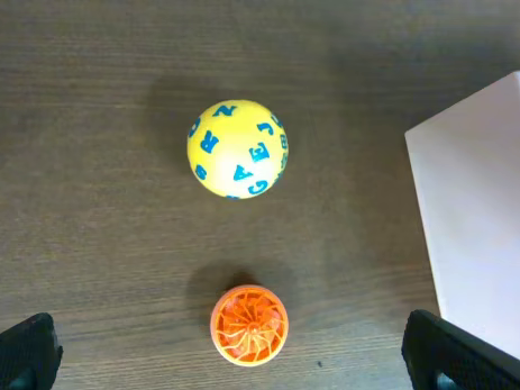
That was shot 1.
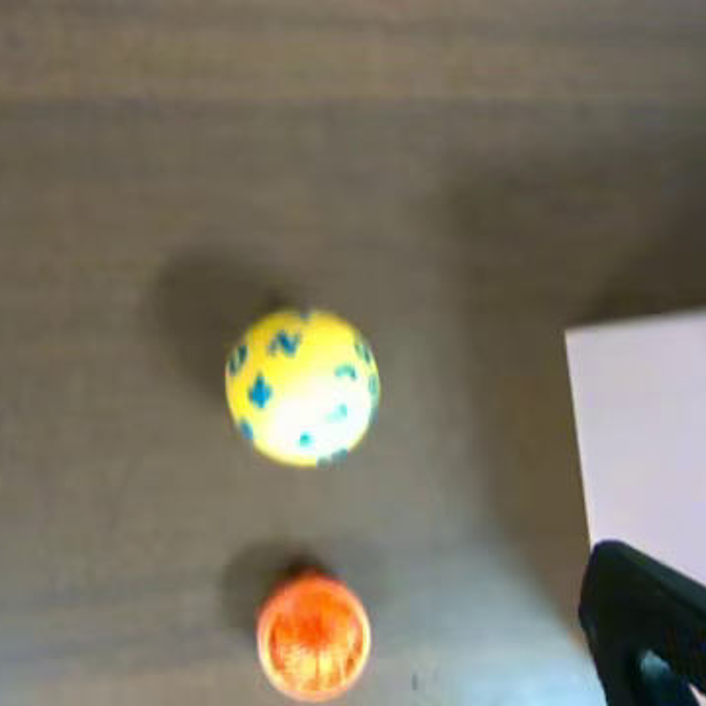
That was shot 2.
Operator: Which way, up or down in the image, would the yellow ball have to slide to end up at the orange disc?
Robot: Down
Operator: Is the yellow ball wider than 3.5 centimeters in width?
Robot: Yep
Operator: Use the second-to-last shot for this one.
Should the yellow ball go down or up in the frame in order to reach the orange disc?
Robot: Down
